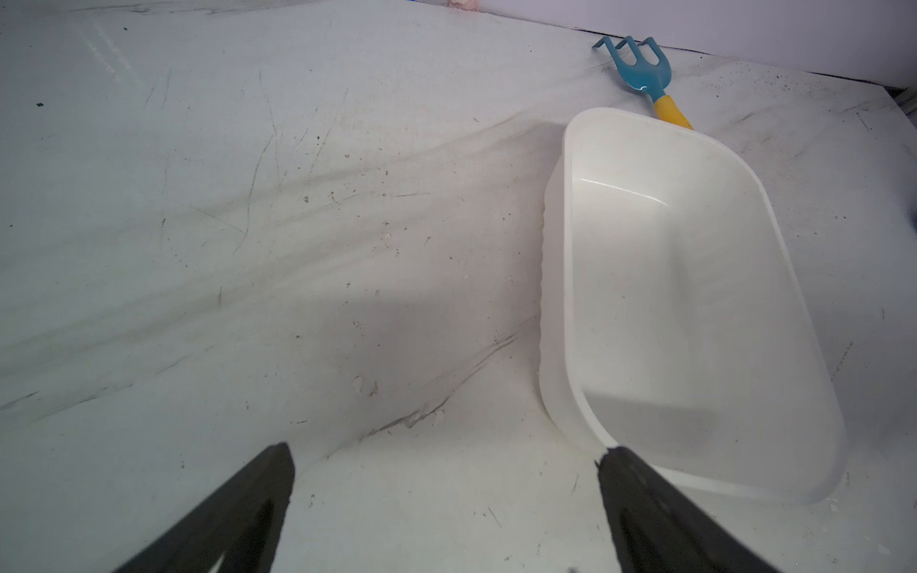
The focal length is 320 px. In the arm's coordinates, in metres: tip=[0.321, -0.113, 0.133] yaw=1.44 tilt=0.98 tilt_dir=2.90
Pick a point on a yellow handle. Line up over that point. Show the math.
Yellow handle: pixel (672, 112)
Going straight down, the gripper lands at: (420, 467)
Offset right in the image ≈ 0.254 m
Offset up in the image ≈ 0.314 m
Image right, in the arm's axes = (cos(yaw), sin(yaw)) = (cos(1.44), sin(1.44)) = (0.130, 0.991)
Image up, in the arm's axes = (-sin(yaw), cos(yaw)) = (-0.991, 0.130)
Move = offset right × image right + offset up × image up = 0.254 × (0.130, 0.991) + 0.314 × (-0.991, 0.130) = (-0.278, 0.293) m
Goal = tip + move = (0.321, -0.113) + (-0.278, 0.293) = (0.043, 0.180) m
Length of the move = √((-0.278)² + 0.293²) = 0.404 m
Lined up before the move (within 0.02 m)? 0.404 ≥ 0.02, so no
